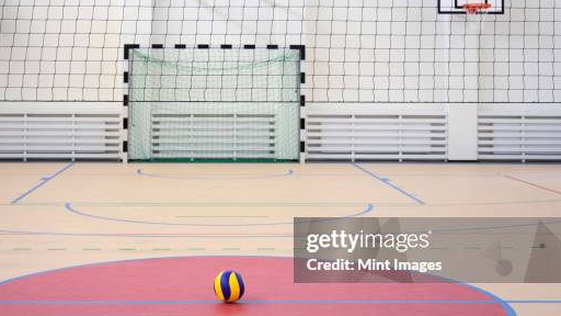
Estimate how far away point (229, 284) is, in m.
3.727
